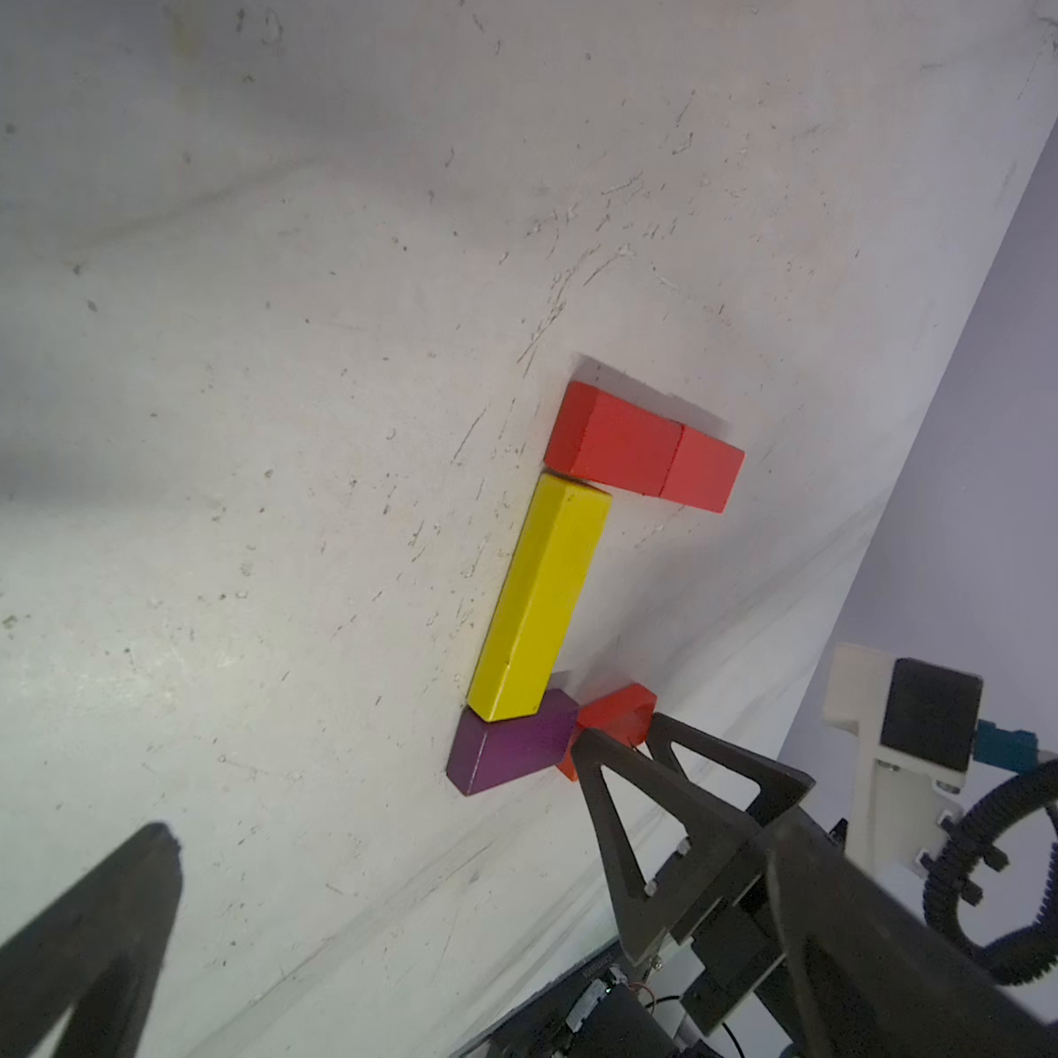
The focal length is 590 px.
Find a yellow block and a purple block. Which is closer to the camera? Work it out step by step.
Yellow block: pixel (569, 509), depth ≈ 21.1 cm
Purple block: pixel (498, 751), depth ≈ 23.3 cm
Comparison: 21.1 < 23.3
Answer: yellow block
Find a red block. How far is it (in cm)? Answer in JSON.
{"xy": [610, 443], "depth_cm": 21.1}
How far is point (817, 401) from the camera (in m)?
0.35
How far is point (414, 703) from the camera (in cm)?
21.3
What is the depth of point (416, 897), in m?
0.26
